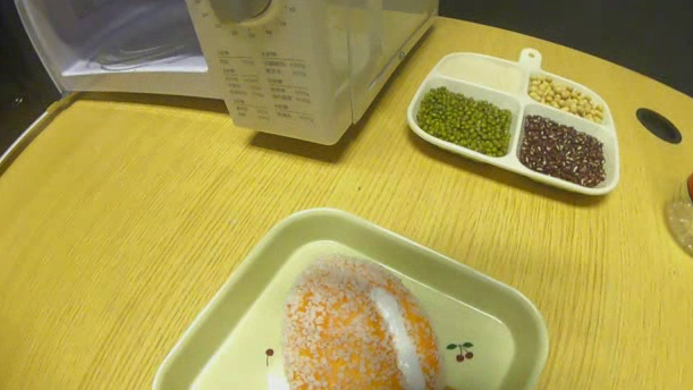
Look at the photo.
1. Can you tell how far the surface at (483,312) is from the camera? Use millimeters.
172mm
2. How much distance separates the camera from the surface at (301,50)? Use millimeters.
180mm
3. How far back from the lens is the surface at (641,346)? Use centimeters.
14.4cm
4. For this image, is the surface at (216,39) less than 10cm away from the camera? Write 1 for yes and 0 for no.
0
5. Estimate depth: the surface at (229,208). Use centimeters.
22.7cm
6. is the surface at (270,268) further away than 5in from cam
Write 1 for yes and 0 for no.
1
